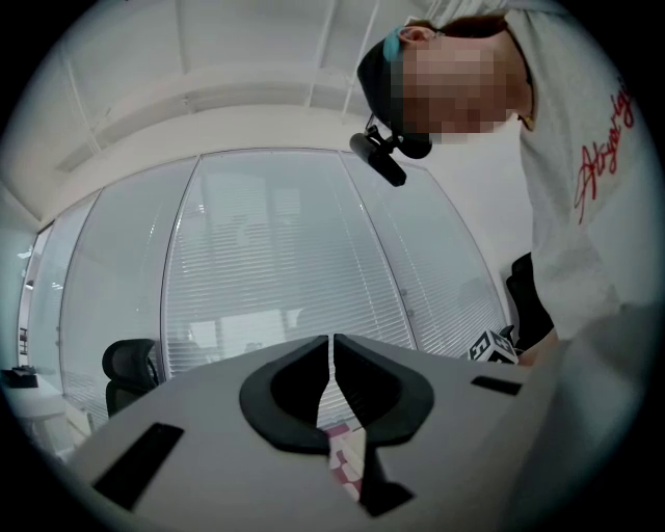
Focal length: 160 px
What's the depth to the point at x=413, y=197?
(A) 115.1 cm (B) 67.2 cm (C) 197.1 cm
A
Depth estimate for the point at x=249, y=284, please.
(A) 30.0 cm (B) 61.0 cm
B
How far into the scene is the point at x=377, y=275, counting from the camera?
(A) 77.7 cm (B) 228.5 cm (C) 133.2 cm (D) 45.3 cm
A
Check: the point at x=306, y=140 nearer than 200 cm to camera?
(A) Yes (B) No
A
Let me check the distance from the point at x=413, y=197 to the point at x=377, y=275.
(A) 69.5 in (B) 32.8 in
B
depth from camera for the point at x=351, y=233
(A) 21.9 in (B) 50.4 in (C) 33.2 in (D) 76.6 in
C
